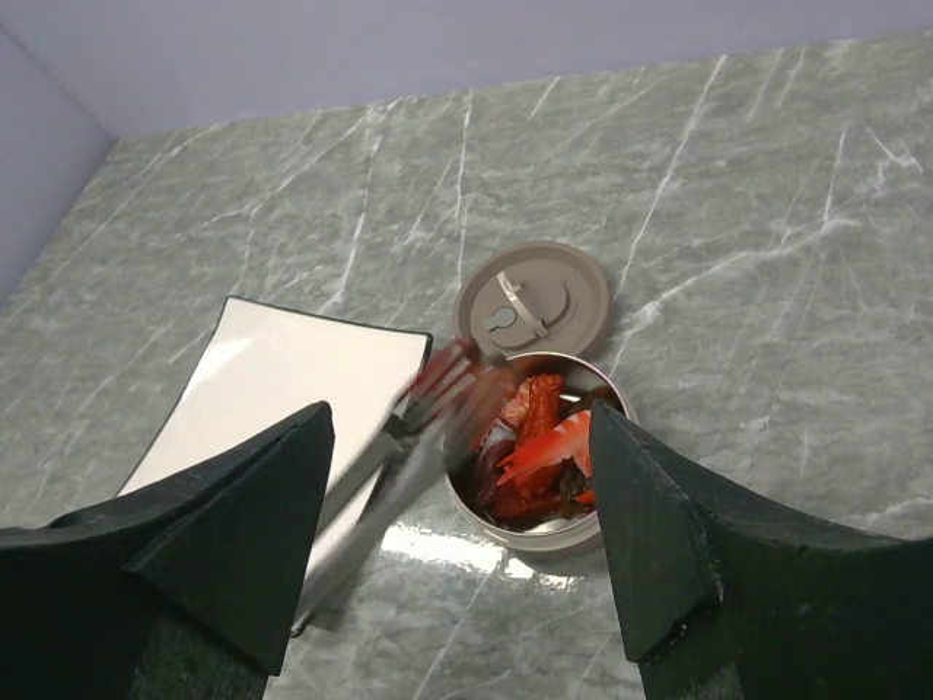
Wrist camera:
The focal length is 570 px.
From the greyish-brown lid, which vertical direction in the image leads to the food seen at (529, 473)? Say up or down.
down
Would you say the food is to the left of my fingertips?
no
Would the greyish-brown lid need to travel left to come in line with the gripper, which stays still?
yes
